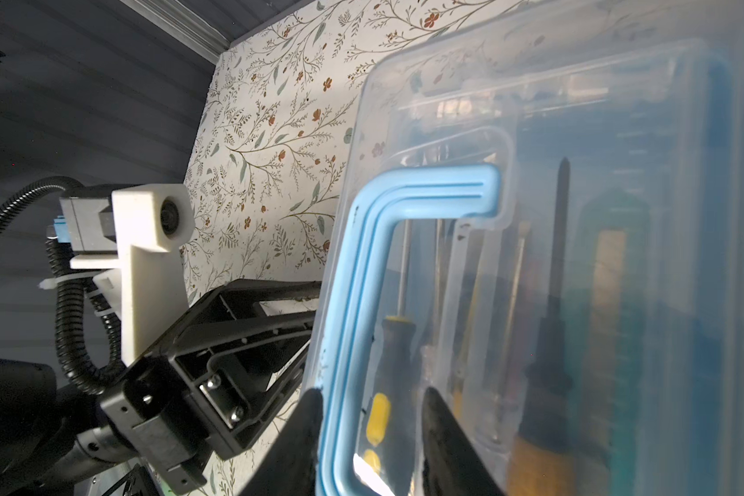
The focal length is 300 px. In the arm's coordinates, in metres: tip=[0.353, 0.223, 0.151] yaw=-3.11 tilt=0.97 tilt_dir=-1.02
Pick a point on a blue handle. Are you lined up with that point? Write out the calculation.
Blue handle: pixel (454, 191)
Spot straight below the gripper: (493, 371)
Offset right in the image ≈ 0.030 m (measured parallel to the ground, though from here the point appears left of the landing spot)
Offset up in the image ≈ 0.066 m
Image right, in the arm's axes = (cos(yaw), sin(yaw)) = (cos(-3.11), sin(-3.11)) = (-1.000, -0.032)
Image up, in the arm's axes = (-sin(yaw), cos(yaw)) = (0.032, -1.000)
Move = offset right × image right + offset up × image up = 0.030 × (-1.000, -0.032) + 0.066 × (0.032, -1.000) = (-0.028, -0.067) m
Target = tip + move = (0.353, 0.223) + (-0.028, -0.067) = (0.325, 0.156) m
Length of the move = √((-0.028)² + (-0.067)²) = 0.073 m
Lined up (within 0.02 m)? 0.073 ≥ 0.02, so no
